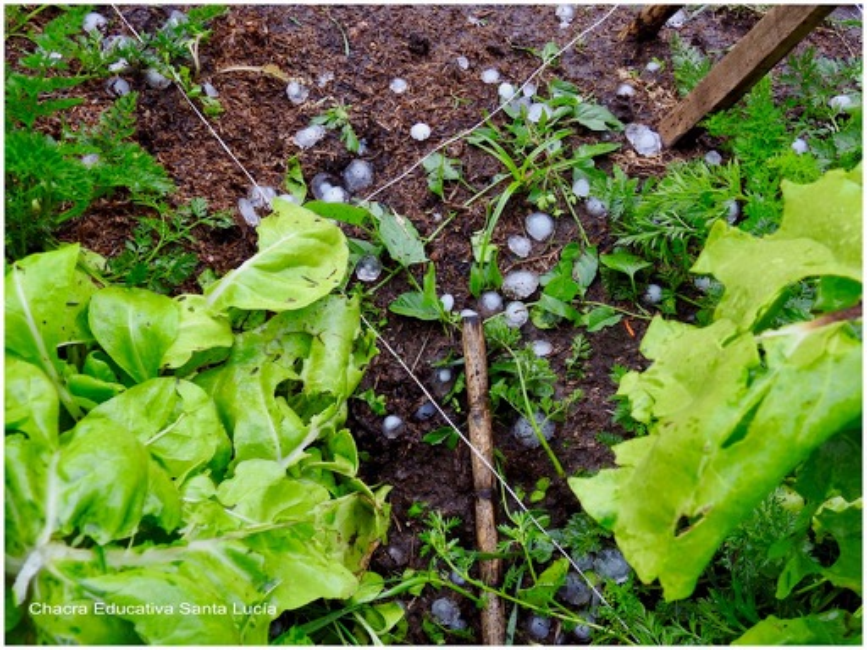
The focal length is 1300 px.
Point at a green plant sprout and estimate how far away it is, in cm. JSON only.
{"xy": [165, 246], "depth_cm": 96.4}
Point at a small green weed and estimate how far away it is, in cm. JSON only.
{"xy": [535, 165], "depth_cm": 103.4}
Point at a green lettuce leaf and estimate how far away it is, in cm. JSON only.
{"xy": [735, 400], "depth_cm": 65.7}
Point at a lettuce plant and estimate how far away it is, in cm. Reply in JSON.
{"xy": [182, 449], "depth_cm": 82.5}
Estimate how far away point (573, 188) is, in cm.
102.8
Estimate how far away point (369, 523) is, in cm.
90.1
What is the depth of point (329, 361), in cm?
90.1
